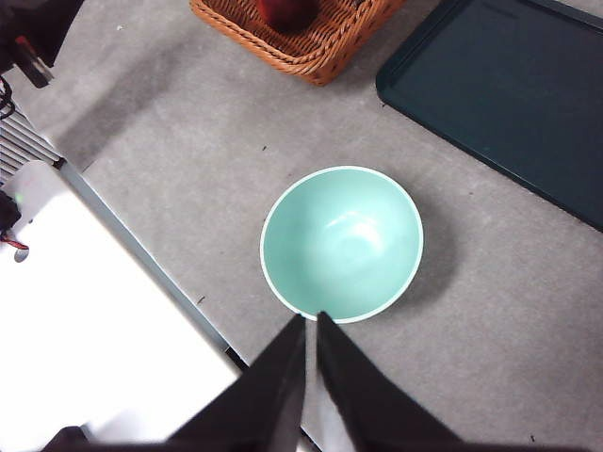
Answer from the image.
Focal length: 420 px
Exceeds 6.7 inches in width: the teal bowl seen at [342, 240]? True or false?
false

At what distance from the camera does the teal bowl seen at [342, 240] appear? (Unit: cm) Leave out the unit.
36.1

